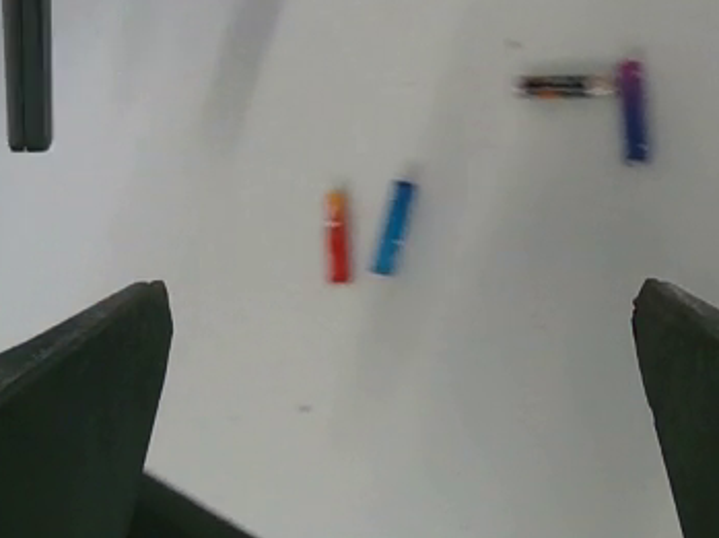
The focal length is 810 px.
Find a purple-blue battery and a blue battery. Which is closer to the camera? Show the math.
Purple-blue battery: at (629, 69), depth ≈ 32.6 cm
Blue battery: at (404, 192), depth ≈ 36.2 cm
Compare the depths: 32.6 < 36.2
Answer: purple-blue battery
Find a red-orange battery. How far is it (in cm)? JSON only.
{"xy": [336, 200], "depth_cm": 37.7}
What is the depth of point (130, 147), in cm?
44.8
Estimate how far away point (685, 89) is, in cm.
32.2
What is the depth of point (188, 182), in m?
0.425
